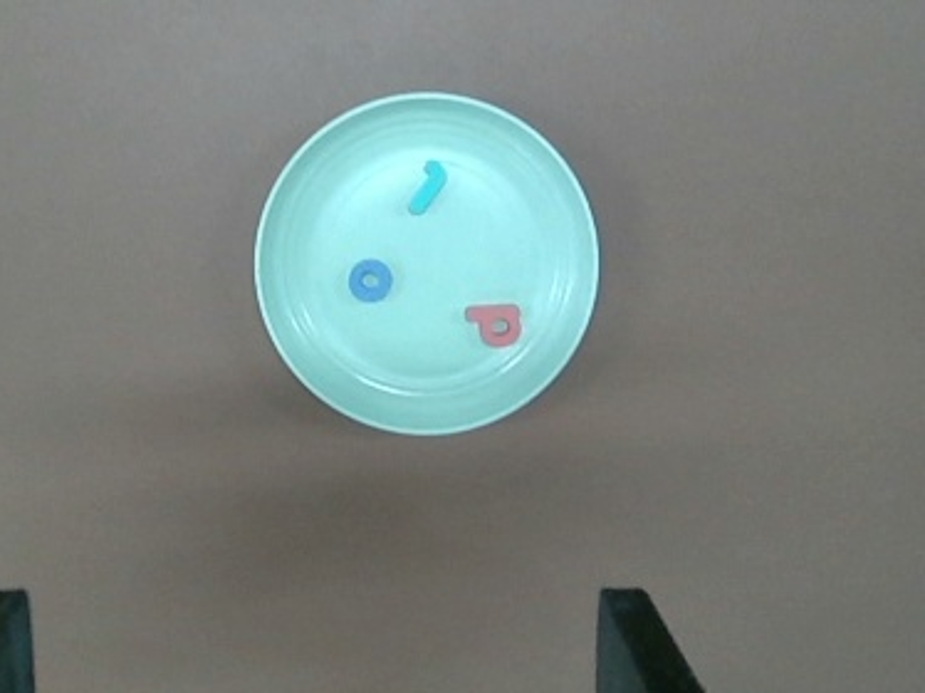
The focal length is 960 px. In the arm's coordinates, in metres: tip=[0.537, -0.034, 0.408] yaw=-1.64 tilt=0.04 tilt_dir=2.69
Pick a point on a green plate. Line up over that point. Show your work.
Green plate: pixel (508, 191)
Going straight down, the gripper lands at: (373, 265)
Error right in the image ≈ 0.079 m
Error up in the image ≈ 0.042 m
Image right, in the arm's axes = (cos(yaw), sin(yaw)) = (cos(-1.64), sin(-1.64)) = (-0.069, -0.998)
Image up, in the arm's axes = (-sin(yaw), cos(yaw)) = (0.998, -0.069)
Move = error right * image right + error up * image up = 0.079 * (-0.069, -0.998) + 0.042 * (0.998, -0.069) = (0.036, -0.082) m
Target = tip + move = (0.537, -0.034) + (0.036, -0.082) = (0.573, -0.116) m
Length of the move = sqrt(0.036^2 + (-0.082)^2) = 0.090 m
Already lined up (within 0.02 m)? 0.090 >= 0.02, so no
